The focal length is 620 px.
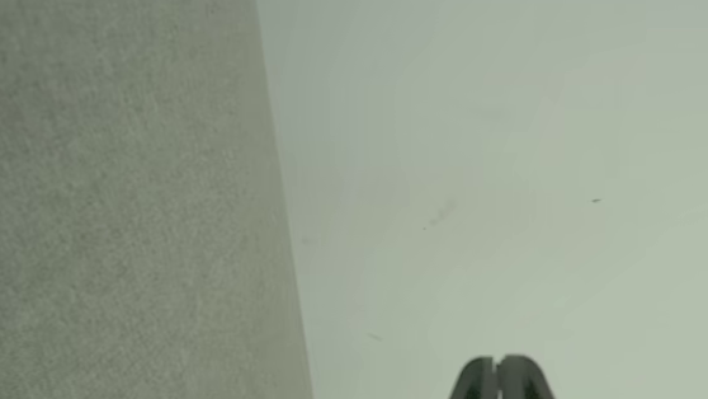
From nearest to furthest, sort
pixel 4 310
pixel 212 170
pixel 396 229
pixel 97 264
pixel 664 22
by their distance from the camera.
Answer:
pixel 4 310, pixel 97 264, pixel 212 170, pixel 664 22, pixel 396 229

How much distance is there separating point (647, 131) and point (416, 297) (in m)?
0.313

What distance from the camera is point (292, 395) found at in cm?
40.1

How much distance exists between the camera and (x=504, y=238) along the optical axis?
0.684 meters

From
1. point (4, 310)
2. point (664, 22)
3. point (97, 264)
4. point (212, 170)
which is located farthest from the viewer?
point (664, 22)

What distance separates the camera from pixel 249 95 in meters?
0.363

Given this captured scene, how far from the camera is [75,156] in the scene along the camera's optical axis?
8.07 inches

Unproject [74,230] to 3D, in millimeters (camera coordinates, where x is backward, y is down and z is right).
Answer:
(-200, 10, -79)

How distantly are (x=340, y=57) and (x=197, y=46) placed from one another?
0.377m

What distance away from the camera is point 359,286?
737 mm

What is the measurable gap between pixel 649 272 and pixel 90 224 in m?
0.618

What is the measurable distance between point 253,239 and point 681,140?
0.479m

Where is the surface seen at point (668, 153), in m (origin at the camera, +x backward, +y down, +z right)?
(-0.619, -0.054, 0.326)

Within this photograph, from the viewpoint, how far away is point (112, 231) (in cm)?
21.8

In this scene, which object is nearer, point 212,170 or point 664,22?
point 212,170

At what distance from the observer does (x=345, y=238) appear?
719 mm

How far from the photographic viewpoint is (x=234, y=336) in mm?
303

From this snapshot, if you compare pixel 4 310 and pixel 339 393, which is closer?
pixel 4 310

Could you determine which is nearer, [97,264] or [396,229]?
[97,264]

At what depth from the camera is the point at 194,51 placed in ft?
0.948

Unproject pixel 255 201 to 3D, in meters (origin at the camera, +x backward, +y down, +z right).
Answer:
(-0.356, 0.002, -0.050)

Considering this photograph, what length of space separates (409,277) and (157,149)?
49.9cm

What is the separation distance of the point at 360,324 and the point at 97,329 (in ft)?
1.852
